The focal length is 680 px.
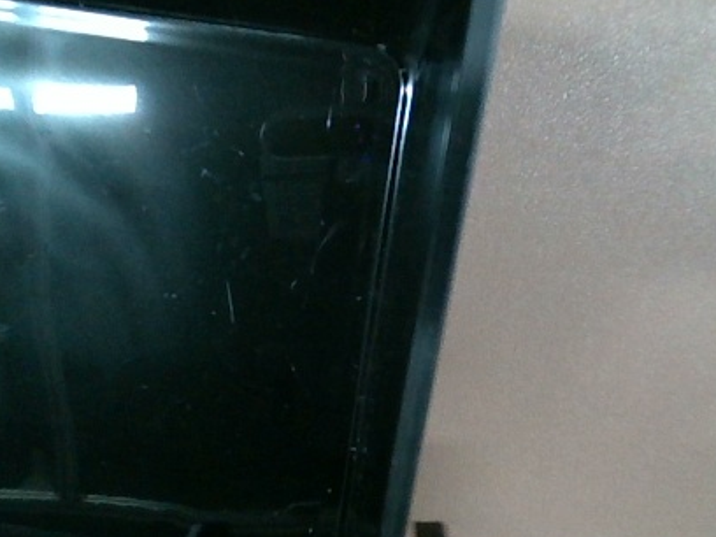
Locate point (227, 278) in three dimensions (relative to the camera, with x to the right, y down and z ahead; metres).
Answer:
(-0.037, 0.003, 0.191)

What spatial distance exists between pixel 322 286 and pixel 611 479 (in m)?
0.105

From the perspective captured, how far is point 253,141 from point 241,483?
0.329 ft

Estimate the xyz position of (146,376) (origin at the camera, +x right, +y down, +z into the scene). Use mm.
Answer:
(-62, 32, 197)

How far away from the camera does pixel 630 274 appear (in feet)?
0.617

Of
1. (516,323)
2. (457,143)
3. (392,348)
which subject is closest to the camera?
(457,143)

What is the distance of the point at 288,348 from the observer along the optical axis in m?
0.193

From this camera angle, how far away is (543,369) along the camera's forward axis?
0.195 m

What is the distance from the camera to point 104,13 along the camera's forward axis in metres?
0.176

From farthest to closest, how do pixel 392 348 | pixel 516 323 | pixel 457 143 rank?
pixel 516 323
pixel 392 348
pixel 457 143

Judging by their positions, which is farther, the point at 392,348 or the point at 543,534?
the point at 543,534

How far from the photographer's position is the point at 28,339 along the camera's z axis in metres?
0.196

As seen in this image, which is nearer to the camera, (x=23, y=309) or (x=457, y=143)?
(x=457, y=143)

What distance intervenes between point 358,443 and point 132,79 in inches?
4.56

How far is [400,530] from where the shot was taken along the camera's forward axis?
122 millimetres

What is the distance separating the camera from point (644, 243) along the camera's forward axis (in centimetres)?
18.6

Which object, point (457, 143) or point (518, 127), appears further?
point (518, 127)

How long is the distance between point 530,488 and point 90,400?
0.134m

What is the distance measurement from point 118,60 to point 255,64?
3.6cm

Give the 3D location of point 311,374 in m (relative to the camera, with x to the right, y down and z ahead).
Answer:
(-0.013, 0.031, 0.193)

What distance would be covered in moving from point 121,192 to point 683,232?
0.504 ft

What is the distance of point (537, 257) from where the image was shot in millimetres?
189

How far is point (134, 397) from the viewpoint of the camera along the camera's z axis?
198 millimetres
